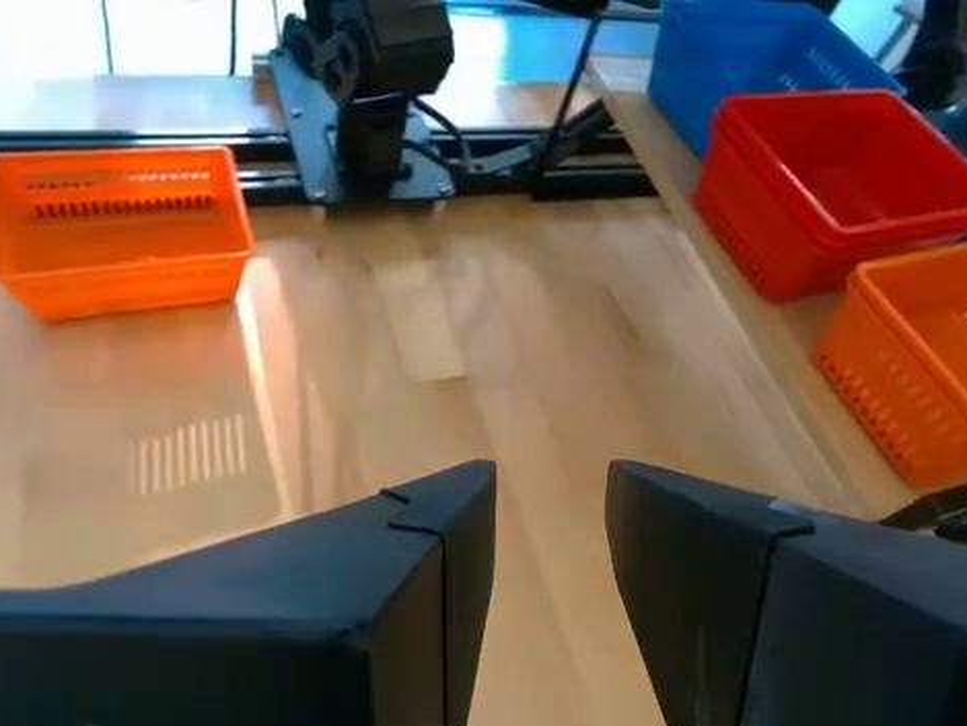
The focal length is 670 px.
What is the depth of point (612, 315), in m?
0.594
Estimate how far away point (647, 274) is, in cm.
64.0
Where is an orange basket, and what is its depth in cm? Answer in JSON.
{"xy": [120, 235], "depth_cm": 49.9}
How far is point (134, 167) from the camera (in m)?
0.483
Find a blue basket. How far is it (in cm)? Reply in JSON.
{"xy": [737, 44], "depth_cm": 48.2}
